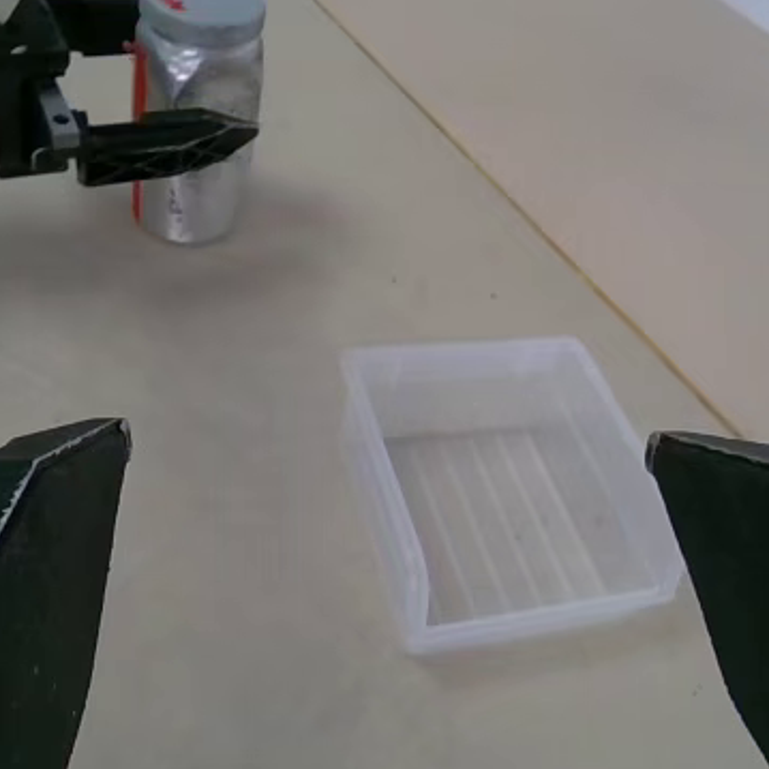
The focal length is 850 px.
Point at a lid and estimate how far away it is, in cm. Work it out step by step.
Location: (191, 5)
Opposite edges: (140, 7), (264, 7)
Apparent size = 264 - 140 = 124 px
Actual size ≈ 4.8 cm
Depth = focal length × actual size / apparent size = 850 × 4.8 / 124 = 32.9 cm
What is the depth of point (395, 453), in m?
0.327
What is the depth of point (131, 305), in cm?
35.5
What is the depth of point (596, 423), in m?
0.338
